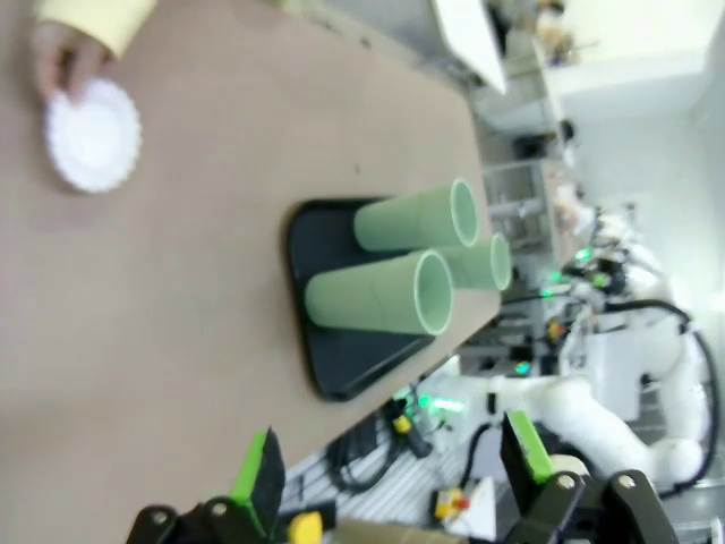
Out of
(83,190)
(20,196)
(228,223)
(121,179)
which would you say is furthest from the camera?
(228,223)

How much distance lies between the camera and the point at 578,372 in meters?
2.195

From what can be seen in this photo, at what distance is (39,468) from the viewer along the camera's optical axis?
231 mm

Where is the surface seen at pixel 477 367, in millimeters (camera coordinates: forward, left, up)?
(3063, -890, -691)

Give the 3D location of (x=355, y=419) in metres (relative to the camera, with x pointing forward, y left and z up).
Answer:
(0.550, 0.009, -0.196)

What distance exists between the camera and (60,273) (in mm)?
271

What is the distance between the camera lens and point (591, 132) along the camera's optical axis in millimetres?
3990

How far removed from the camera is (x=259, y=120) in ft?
1.494

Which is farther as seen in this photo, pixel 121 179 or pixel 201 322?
pixel 201 322

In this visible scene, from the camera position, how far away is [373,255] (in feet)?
2.023

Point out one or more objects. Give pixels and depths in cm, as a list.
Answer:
- cups (380, 295): 42.1 cm
- coaster (94, 135): 28.4 cm

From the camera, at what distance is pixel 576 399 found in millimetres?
783

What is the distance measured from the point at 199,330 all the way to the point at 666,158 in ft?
16.035

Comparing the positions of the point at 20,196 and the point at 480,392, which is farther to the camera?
the point at 480,392

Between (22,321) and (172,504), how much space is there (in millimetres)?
216

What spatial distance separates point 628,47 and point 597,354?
121.98 inches

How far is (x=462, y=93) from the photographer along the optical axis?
3603mm

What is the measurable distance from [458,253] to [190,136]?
415 millimetres
